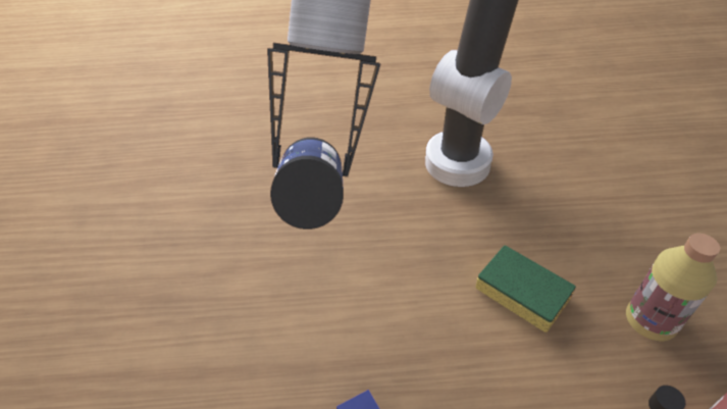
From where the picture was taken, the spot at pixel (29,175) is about 90.0 cm away.
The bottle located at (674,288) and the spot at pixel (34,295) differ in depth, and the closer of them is the bottle located at (674,288).
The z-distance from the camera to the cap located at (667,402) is 63.0 cm.
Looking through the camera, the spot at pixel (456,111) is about 80.4 cm away.
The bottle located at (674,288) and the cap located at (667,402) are 12.3 cm apart.
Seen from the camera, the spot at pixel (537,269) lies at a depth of 74.0 cm.
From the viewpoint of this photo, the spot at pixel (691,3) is 125.6 cm away.
